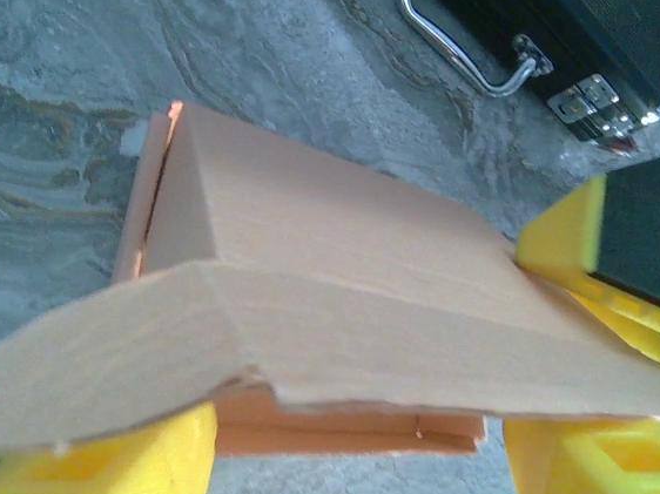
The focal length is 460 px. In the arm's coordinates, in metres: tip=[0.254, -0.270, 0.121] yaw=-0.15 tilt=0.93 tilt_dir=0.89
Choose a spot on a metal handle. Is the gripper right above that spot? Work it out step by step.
Metal handle: pixel (534, 63)
Spot straight below the gripper: (203, 401)
Offset right in the image ≈ 0.187 m
Offset up in the image ≈ 0.211 m
Image right, in the arm's axes = (cos(yaw), sin(yaw)) = (cos(-0.15), sin(-0.15)) = (0.989, -0.149)
Image up, in the arm's axes = (-sin(yaw), cos(yaw)) = (0.149, 0.989)
Move = offset right * image right + offset up * image up = 0.187 * (0.989, -0.149) + 0.211 * (0.149, 0.989) = (0.216, 0.181) m
New position = tip + move = (0.254, -0.270) + (0.216, 0.181) = (0.470, -0.089) m
Length of the move = sqrt(0.216^2 + 0.181^2) = 0.282 m
Lined up (within 0.02 m)? 0.282 >= 0.02, so no
